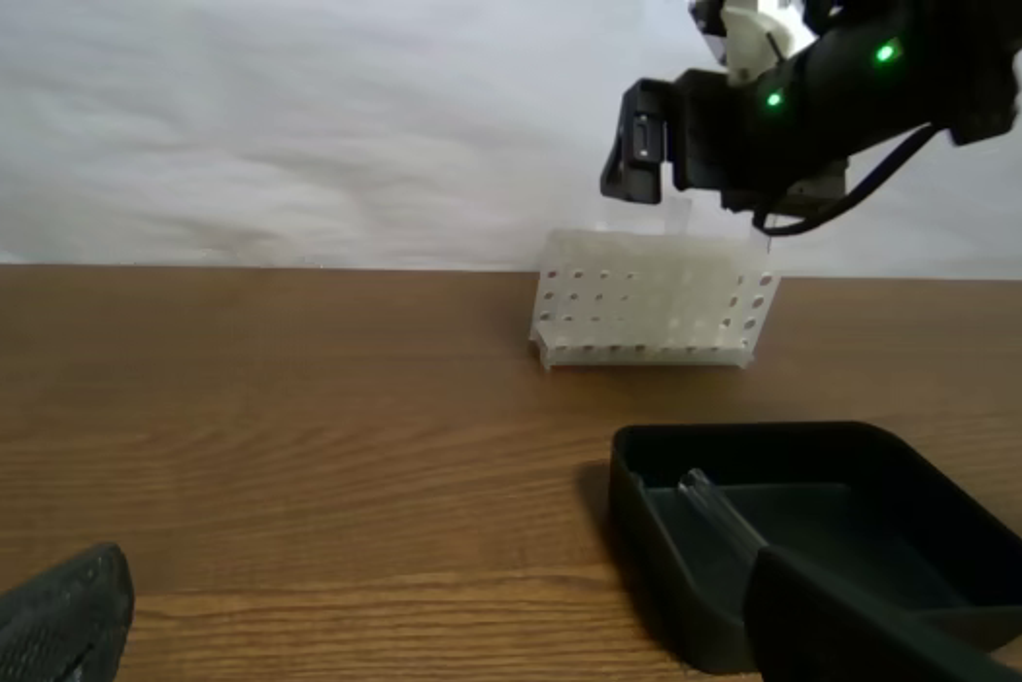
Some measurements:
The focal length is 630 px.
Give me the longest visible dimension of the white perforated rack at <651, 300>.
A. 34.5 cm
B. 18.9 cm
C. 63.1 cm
B

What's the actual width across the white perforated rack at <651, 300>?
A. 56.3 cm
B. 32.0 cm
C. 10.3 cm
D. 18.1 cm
C

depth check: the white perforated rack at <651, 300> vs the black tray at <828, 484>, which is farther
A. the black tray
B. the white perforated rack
B

